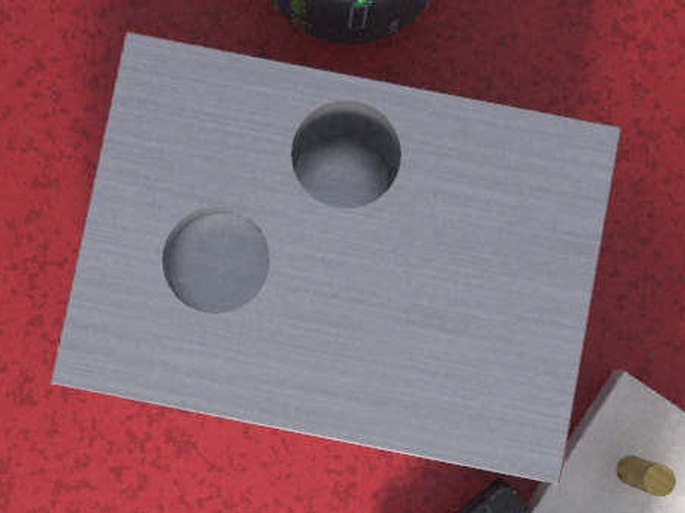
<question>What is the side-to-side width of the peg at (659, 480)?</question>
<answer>1.0 centimeters</answer>
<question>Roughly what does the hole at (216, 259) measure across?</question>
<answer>3.1 centimeters</answer>
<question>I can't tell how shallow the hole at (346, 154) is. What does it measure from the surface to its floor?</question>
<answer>5.0 centimeters</answer>
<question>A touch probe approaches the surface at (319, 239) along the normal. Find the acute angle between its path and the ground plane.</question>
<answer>90°</answer>
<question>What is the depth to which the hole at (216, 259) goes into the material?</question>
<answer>1.6 centimeters</answer>
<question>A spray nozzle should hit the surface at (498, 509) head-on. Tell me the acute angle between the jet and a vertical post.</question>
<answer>0°</answer>
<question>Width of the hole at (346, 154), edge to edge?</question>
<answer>3.2 centimeters</answer>
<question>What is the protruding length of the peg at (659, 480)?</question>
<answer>3.0 centimeters</answer>
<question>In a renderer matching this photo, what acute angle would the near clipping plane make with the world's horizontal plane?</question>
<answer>5°</answer>
